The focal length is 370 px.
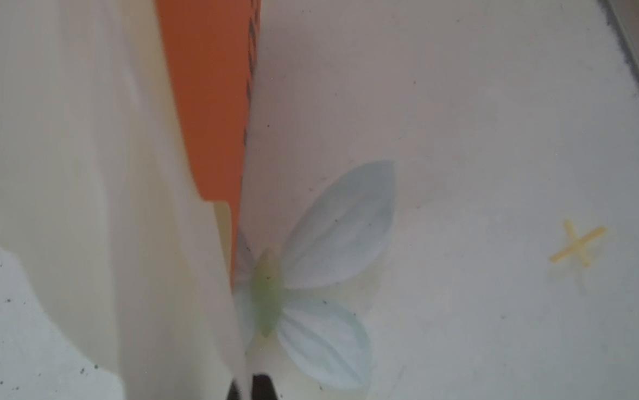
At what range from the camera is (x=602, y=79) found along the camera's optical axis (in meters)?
0.172

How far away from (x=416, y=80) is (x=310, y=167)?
5.6cm

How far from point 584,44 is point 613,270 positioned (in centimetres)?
8.6

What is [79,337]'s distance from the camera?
137 mm

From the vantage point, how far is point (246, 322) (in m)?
0.148

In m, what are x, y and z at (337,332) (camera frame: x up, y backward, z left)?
(-0.050, -0.154, -0.005)

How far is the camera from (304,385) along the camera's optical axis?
15.2cm

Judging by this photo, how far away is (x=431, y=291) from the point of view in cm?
16.0

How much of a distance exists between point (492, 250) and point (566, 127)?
0.183ft

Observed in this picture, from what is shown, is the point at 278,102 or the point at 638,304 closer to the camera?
the point at 278,102

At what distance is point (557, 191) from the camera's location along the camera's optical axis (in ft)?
0.552

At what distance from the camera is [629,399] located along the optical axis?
6.73 inches

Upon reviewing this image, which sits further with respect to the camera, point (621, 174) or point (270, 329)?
point (621, 174)

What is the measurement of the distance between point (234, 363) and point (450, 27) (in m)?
0.153

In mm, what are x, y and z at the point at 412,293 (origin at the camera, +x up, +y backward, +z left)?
(-35, -159, -35)

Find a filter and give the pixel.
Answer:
(22, 97)

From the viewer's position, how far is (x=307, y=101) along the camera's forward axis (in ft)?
0.503
